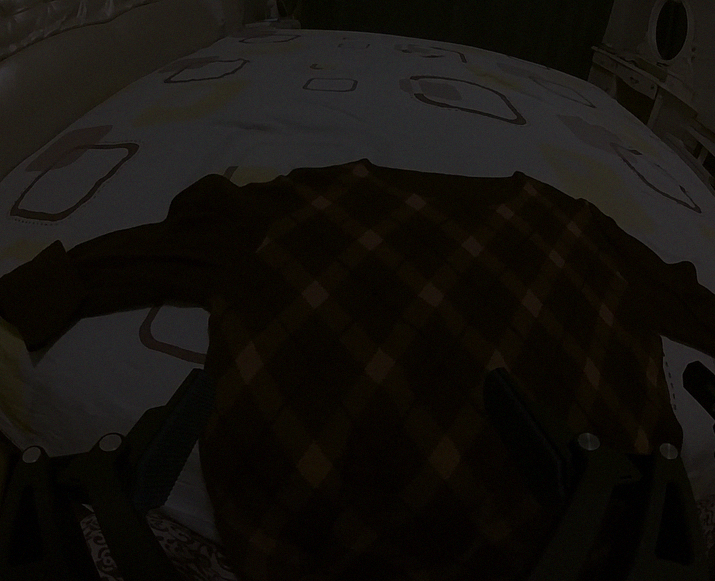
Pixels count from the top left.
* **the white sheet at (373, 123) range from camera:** 18.0 inches.
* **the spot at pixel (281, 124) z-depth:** 17.6 inches.
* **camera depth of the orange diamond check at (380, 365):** 8.1 inches.
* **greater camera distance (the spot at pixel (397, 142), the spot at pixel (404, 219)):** The spot at pixel (397, 142).
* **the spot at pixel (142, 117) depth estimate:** 19.9 inches.
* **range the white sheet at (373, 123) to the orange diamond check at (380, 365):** 15.4 inches.
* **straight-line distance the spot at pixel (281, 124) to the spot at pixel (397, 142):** 7.0 inches.
